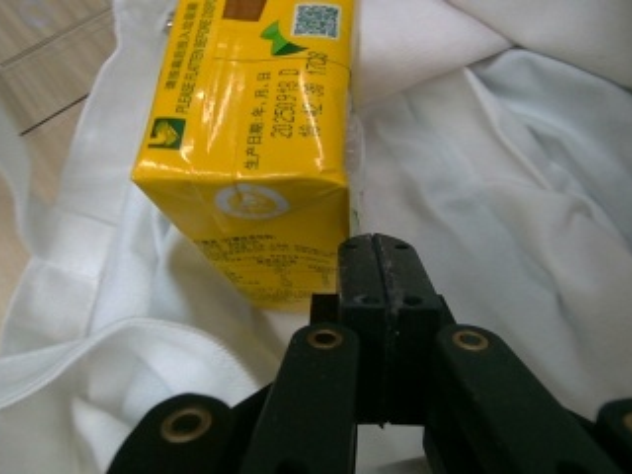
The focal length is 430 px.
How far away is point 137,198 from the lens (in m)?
0.17

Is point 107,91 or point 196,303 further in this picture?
point 107,91

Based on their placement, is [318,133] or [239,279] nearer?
[318,133]

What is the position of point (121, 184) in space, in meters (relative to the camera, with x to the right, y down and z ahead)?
(-0.087, -0.023, 0.194)

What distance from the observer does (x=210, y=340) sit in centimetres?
12.1

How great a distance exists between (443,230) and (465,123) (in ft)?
0.17

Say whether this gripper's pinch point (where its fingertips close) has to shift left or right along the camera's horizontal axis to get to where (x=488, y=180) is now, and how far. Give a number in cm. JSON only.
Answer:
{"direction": "right", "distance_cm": 6.3}

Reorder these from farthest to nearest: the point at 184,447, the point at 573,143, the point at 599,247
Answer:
1. the point at 573,143
2. the point at 599,247
3. the point at 184,447

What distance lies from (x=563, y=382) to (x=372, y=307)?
0.12 metres

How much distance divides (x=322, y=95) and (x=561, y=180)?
0.431 ft

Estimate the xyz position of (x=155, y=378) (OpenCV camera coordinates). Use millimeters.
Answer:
(-51, 45, 137)

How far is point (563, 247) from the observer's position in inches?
6.35

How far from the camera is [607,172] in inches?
6.71

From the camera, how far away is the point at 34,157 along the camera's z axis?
21.1 cm

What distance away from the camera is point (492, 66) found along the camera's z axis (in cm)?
18.2

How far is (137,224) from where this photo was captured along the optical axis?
16.3 centimetres

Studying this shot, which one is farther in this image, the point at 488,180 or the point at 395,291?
the point at 488,180

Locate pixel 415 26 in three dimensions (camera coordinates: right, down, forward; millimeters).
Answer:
(41, -87, 175)

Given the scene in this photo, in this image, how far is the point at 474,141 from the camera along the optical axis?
189mm

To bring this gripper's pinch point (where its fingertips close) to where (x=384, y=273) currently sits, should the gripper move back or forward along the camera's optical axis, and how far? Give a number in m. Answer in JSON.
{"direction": "back", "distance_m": 0.027}

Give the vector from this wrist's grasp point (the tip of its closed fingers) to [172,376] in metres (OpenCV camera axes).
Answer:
(-0.056, 0.036, 0.020)

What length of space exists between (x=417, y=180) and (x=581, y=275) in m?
0.07

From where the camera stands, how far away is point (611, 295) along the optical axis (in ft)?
0.49

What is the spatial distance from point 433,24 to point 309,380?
0.543 ft

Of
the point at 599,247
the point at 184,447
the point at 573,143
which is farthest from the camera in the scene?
the point at 573,143

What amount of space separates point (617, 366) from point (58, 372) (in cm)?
18.3

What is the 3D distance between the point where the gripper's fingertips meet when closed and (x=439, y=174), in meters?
0.10
